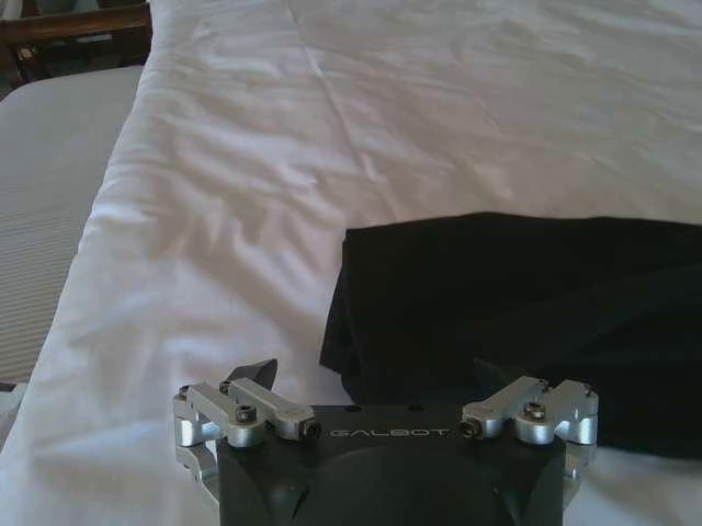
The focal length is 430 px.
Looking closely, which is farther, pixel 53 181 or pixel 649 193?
pixel 53 181

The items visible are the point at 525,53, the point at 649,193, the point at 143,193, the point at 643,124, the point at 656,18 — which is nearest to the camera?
the point at 649,193

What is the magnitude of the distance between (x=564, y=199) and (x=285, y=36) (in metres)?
0.63

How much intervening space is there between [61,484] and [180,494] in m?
0.07

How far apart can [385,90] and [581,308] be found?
41.7cm

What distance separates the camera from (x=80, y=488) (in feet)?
0.76

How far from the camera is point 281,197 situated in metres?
0.42

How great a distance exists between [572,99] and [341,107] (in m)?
0.30

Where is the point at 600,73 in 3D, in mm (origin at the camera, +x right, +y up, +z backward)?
(351, 278, -609)

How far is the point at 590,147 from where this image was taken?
461mm

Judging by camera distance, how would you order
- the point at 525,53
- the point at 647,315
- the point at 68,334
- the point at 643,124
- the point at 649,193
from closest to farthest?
1. the point at 647,315
2. the point at 68,334
3. the point at 649,193
4. the point at 643,124
5. the point at 525,53

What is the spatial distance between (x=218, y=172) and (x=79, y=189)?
491mm

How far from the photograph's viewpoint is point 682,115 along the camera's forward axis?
20.65 inches

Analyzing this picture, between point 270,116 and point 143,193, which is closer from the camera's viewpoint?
point 143,193

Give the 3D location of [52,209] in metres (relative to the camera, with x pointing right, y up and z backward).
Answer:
(-0.531, 0.104, -0.755)

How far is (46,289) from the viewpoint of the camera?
0.60m

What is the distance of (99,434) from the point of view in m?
0.25

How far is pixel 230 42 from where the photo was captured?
82.8 centimetres

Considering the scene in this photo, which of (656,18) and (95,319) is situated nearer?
(95,319)

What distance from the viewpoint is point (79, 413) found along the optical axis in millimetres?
263

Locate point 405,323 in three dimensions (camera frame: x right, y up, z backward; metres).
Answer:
(0.034, -0.036, -0.283)

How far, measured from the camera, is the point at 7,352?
52.1 centimetres

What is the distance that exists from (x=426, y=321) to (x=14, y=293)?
60.9 centimetres
